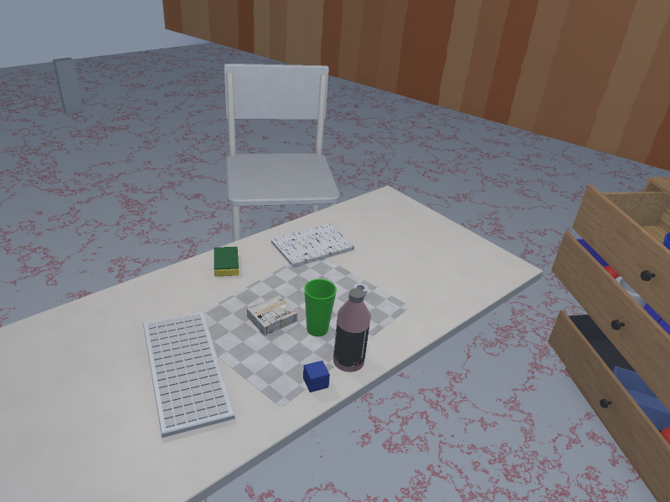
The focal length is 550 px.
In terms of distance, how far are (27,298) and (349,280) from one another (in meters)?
1.531

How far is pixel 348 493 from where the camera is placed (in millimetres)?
1616

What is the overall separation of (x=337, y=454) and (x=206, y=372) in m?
0.801

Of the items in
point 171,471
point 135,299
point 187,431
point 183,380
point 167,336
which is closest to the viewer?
point 171,471

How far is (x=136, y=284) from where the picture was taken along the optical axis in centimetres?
131.1

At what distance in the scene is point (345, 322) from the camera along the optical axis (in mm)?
1060

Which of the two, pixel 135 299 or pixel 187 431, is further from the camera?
pixel 135 299

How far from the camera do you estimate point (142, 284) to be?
4.314 feet

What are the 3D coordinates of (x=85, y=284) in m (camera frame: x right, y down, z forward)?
(-1.053, 0.143, 2.312)

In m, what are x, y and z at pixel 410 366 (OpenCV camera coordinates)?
(0.284, 0.434, 2.057)

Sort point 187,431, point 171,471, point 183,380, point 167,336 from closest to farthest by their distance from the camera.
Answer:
point 171,471, point 187,431, point 183,380, point 167,336

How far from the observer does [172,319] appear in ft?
3.922

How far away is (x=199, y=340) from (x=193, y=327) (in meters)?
0.042

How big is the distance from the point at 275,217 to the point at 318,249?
1.438 m

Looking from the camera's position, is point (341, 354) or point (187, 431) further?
point (341, 354)

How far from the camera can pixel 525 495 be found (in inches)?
65.00

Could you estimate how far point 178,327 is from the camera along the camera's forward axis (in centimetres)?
117.6

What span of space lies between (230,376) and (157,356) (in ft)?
0.509

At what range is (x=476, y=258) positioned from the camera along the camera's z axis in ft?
4.948

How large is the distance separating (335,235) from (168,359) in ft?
1.987

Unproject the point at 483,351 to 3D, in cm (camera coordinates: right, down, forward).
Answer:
(58.3, 39.6, 215.2)

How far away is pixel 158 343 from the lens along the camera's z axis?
1.132 m

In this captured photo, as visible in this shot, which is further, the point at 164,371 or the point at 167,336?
the point at 167,336
